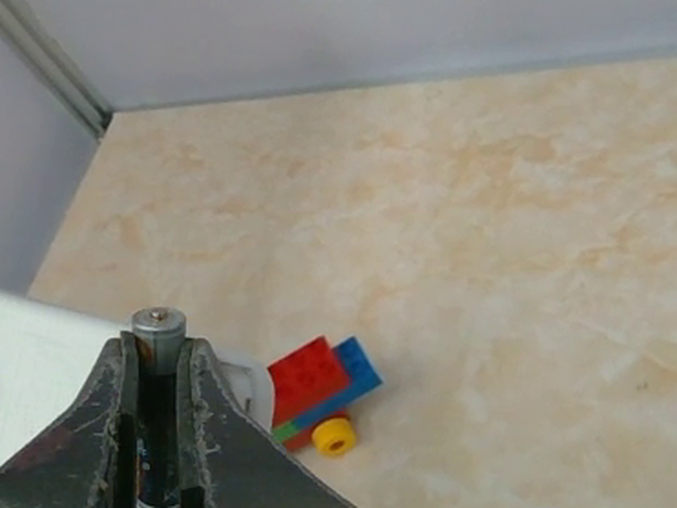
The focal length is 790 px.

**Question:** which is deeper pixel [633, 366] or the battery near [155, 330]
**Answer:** pixel [633, 366]

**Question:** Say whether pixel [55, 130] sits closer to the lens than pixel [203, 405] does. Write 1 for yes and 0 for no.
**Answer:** 0

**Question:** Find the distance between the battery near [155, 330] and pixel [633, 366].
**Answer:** 435 mm

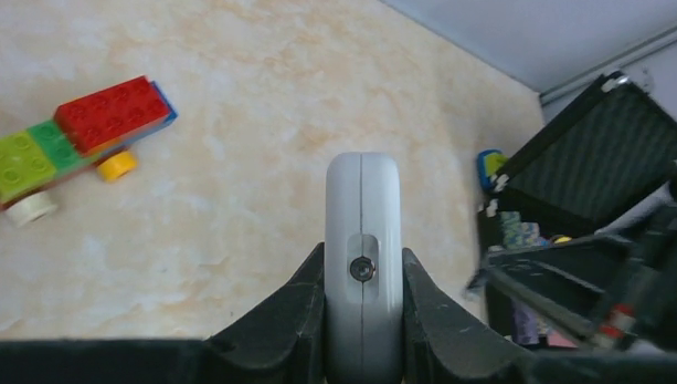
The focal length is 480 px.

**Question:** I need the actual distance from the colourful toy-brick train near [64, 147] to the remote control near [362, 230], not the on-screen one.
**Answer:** 275 mm

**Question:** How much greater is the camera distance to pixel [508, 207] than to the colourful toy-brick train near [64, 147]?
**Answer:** 335 mm

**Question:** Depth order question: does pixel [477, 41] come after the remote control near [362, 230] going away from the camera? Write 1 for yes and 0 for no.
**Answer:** 1

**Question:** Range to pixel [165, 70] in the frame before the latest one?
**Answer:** 814 mm

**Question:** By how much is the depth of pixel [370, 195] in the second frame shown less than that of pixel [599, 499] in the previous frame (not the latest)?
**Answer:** 372 mm

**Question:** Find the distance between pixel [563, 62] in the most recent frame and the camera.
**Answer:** 869 mm

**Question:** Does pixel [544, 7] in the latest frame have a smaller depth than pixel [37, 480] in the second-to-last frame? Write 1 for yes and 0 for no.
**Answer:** 0

